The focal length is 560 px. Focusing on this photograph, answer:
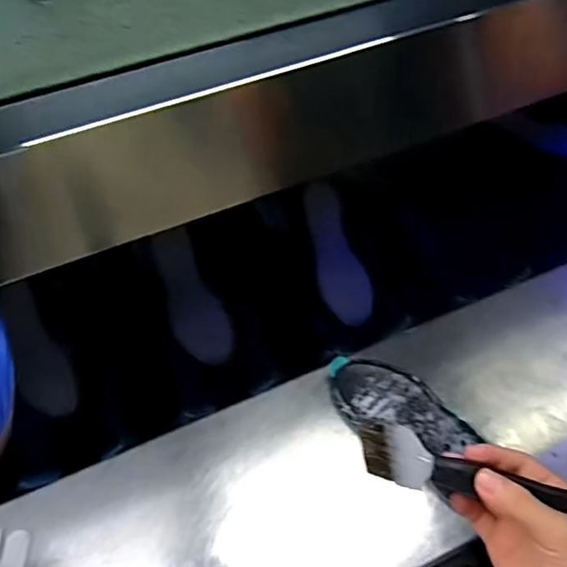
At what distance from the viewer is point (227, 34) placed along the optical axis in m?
0.383

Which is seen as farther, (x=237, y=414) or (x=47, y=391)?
(x=47, y=391)

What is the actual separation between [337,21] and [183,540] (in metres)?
0.524

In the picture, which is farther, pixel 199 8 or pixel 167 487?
pixel 167 487

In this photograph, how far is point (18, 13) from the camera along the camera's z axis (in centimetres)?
41.1

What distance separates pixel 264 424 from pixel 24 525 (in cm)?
26.3

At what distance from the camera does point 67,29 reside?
0.391 meters

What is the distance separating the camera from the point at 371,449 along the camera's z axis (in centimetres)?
34.8

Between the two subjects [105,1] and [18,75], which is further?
[105,1]

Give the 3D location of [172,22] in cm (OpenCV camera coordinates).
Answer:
(-7.3, -17.6, 38.3)

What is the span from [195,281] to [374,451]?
1.606 ft

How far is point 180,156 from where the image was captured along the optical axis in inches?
28.65

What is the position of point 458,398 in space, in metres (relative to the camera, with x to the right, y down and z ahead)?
(0.210, 0.136, 0.656)

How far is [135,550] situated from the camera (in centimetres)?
60.2

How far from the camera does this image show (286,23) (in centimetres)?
39.0

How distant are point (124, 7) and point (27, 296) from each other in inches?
19.58

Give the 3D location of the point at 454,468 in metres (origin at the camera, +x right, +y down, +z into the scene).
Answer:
(0.105, 0.112, 0.337)

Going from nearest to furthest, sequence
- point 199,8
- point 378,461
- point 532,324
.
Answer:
point 378,461 < point 199,8 < point 532,324

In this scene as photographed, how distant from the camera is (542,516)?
12.23 inches

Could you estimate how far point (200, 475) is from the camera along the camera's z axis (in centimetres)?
64.1

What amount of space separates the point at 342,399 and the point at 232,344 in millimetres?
204

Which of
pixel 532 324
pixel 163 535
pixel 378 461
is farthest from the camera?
pixel 532 324

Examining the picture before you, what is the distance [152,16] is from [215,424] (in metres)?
0.432
